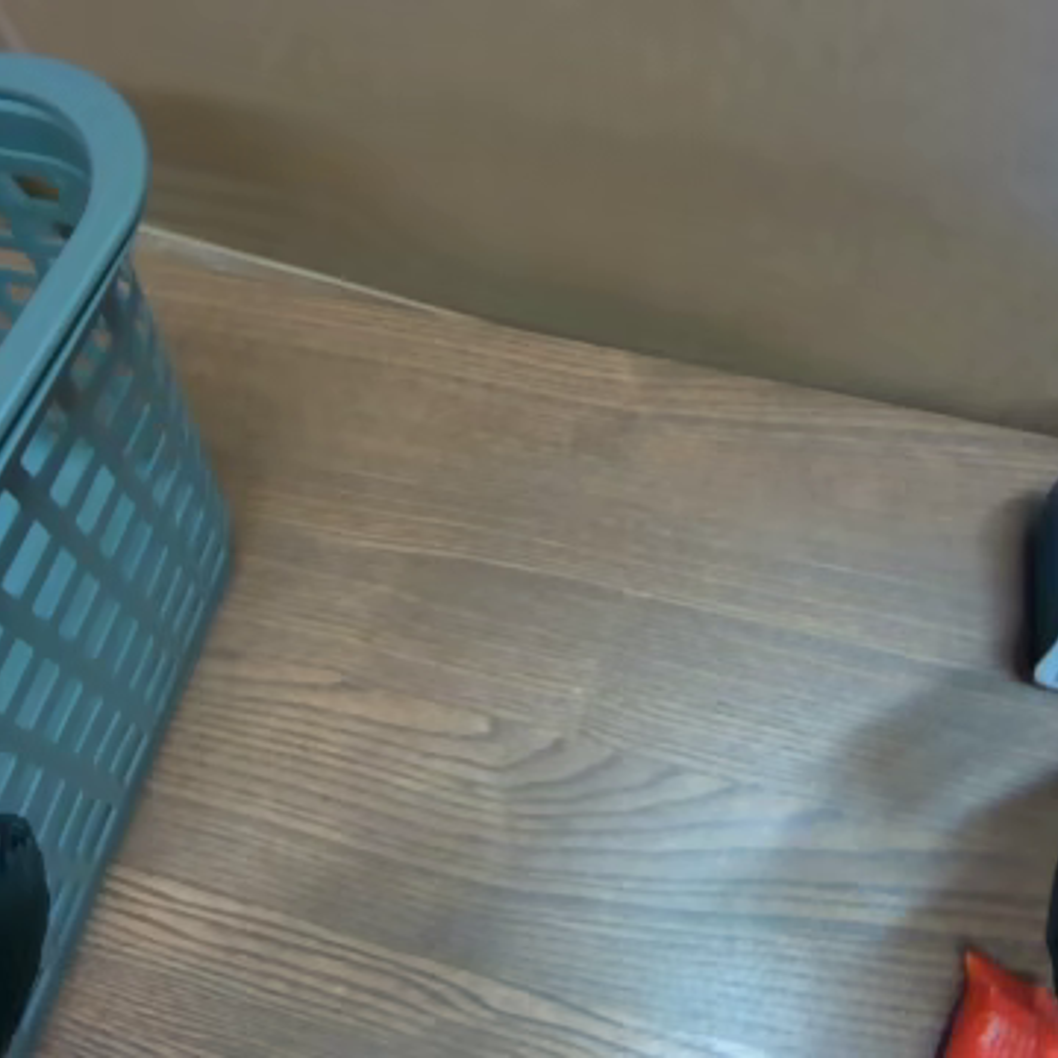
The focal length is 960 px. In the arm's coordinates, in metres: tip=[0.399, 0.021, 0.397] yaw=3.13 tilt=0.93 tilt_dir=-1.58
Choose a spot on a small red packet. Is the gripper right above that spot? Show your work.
Small red packet: pixel (1015, 1003)
Spot straight below the gripper: (533, 991)
Offset right in the image ≈ 0.219 m
Offset up in the image ≈ -0.005 m
Image right, in the arm's axes = (cos(yaw), sin(yaw)) = (cos(3.13), sin(3.13)) = (-1.000, 0.012)
Image up, in the arm's axes = (-sin(yaw), cos(yaw)) = (-0.012, -1.000)
Move = offset right × image right + offset up × image up = 0.219 × (-1.000, 0.012) + (-0.005) × (-0.012, -1.000) = (-0.219, 0.008) m
Goal = tip + move = (0.399, 0.021) + (-0.219, 0.008) = (0.180, 0.029) m
Distance to move = √((-0.219)² + 0.008²) = 0.219 m
Lined up (within 0.02 m)? 0.219 ≥ 0.02, so no
